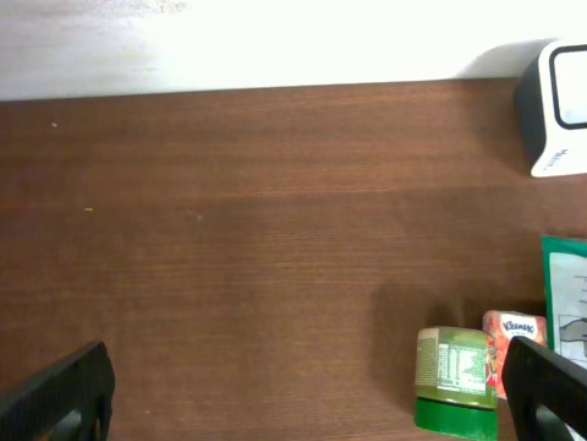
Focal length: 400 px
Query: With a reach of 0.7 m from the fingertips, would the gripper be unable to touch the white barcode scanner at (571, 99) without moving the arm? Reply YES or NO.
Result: NO.
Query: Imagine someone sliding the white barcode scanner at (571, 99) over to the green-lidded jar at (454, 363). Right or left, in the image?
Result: Left.
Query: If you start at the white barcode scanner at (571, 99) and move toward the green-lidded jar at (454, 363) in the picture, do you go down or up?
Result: Down.
